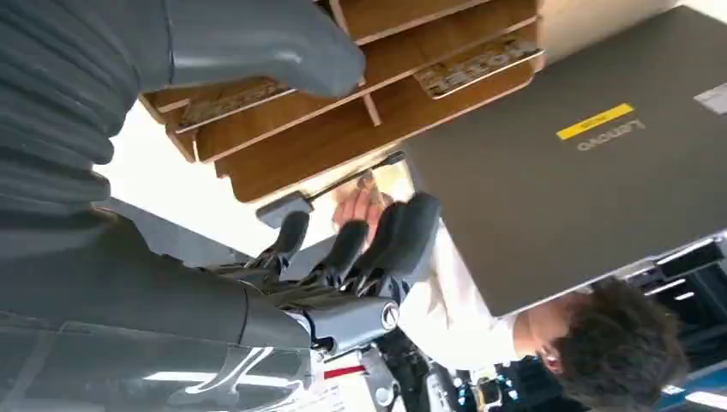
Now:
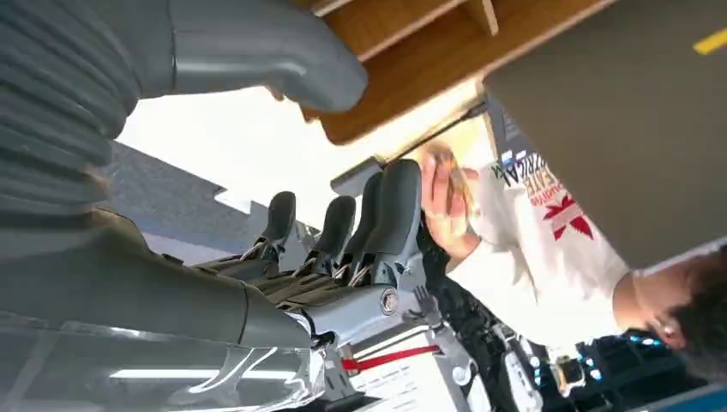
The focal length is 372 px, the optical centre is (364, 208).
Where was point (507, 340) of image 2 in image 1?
[430, 362]
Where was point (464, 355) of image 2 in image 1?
[388, 376]
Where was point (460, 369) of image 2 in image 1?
[384, 390]
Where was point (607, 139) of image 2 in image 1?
[487, 201]
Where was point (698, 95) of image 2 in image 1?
[555, 173]
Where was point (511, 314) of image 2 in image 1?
[426, 338]
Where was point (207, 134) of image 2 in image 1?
[130, 163]
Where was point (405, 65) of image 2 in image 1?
[307, 139]
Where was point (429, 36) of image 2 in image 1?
[329, 117]
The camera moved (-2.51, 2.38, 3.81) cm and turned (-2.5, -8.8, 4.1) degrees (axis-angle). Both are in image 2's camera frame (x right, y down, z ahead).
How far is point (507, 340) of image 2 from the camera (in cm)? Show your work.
Same point in image 1: (430, 362)
Lens distortion: small
Without the rotation = (430, 362) rotated by (2.5, 8.8, -4.1) degrees = (500, 342)
Parallax in x = 500 - 507 = -7 px, too small to triangulate
Estimated depth ~ 201.8 cm
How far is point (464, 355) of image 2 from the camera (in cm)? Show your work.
Same point in image 1: (388, 376)
Lens distortion: small
Without the rotation = (388, 376) rotated by (2.5, 8.8, -4.1) degrees = (457, 356)
Parallax in x = 457 - 464 = -7 px, too small to triangulate
Estimated depth ~ 178.3 cm
